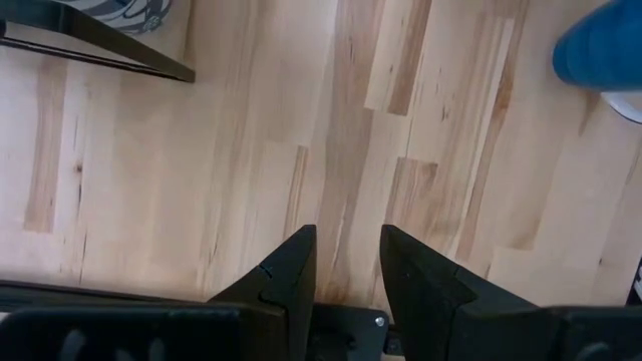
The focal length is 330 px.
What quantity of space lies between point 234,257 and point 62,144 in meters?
0.18

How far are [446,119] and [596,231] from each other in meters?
0.23

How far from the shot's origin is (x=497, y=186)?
0.34 metres

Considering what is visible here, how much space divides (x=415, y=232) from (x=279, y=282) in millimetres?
296

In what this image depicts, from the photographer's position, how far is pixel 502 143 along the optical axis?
337 mm

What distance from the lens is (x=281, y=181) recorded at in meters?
0.32

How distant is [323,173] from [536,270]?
0.27m

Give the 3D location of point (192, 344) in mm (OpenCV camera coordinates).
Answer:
(-14, 18, 35)

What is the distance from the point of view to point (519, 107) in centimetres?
33.3

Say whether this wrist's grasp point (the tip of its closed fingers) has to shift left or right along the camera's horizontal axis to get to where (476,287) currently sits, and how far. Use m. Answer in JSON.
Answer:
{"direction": "right", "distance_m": 0.021}

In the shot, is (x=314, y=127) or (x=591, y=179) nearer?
(x=314, y=127)

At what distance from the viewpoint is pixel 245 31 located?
0.961 ft

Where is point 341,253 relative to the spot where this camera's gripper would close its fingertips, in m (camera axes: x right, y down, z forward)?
(0.009, 0.053, 0.226)

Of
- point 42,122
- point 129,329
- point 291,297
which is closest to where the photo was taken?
point 129,329

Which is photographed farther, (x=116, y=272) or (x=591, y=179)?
(x=591, y=179)

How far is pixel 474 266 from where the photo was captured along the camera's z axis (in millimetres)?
356

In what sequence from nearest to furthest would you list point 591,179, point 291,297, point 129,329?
point 129,329
point 291,297
point 591,179

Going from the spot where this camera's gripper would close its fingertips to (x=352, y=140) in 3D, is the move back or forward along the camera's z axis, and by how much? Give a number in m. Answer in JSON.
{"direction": "forward", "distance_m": 0.210}

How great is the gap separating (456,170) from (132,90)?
32.1 cm

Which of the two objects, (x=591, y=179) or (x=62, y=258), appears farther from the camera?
(x=591, y=179)

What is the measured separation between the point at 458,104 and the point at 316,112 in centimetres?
14.4

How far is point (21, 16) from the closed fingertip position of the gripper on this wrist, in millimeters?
142

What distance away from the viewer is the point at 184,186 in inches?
12.10

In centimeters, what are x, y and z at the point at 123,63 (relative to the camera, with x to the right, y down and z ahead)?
(-16.2, -9.7, 26.1)

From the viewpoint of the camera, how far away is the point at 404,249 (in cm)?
8.4

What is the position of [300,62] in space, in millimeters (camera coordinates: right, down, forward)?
(-21, -113, 303)

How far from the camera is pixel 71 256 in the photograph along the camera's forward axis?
305mm
